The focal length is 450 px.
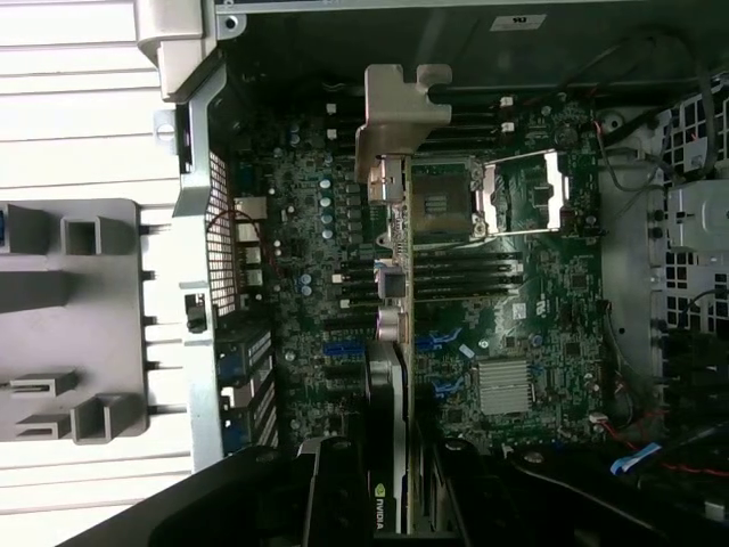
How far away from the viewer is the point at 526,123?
1.245 feet

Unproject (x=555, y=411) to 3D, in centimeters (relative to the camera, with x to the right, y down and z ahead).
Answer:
(16.8, 11.6, 39.1)

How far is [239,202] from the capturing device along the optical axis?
346 mm

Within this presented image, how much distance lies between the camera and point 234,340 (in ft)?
0.888

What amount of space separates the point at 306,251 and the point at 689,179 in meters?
0.303

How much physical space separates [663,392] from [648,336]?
70mm

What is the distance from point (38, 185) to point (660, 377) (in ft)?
1.785

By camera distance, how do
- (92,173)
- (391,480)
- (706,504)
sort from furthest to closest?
(92,173) > (706,504) > (391,480)

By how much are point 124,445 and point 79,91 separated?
0.313 metres

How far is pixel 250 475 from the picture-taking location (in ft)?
0.302

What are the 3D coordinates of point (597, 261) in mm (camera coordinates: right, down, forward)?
(204, -15, 388)

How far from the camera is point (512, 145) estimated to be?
37.9 cm

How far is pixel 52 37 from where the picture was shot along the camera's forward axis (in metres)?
0.381

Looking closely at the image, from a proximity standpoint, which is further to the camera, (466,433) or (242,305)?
(466,433)

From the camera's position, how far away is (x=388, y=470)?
0.137 metres

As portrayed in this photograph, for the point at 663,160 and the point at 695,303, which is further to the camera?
the point at 663,160

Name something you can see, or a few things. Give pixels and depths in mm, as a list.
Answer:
- processor socket [450, 199]: 378 mm

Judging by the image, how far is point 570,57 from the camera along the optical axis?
1.057 ft
